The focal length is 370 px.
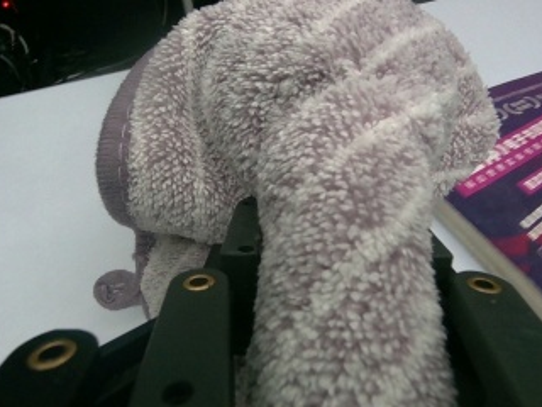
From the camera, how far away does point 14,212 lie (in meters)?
0.227

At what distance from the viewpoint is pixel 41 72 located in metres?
1.459

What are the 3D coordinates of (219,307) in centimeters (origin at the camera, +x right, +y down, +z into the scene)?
(-0.9, 1.8, 6.4)

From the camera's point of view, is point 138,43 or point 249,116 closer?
point 249,116

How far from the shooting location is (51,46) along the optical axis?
154.0cm

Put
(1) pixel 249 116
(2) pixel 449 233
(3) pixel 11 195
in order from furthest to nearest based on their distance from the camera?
(3) pixel 11 195, (2) pixel 449 233, (1) pixel 249 116

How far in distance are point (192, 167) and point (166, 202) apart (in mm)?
11

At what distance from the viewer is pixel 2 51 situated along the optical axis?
1.262 metres

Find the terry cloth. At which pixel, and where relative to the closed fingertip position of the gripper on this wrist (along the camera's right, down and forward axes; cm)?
(322,195), offset (-0.4, -0.9, -4.4)

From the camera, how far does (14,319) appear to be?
179 millimetres

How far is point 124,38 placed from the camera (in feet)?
4.881

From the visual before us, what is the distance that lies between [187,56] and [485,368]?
0.091 metres

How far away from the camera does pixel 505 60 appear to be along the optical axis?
0.324m

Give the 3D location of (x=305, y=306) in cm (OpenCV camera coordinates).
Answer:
(0.6, 1.7, 6.1)

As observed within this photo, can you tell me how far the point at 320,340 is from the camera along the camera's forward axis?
0.057 meters

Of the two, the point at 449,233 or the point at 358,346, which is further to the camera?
the point at 449,233

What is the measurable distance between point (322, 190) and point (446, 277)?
33 mm

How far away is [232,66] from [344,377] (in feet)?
0.230
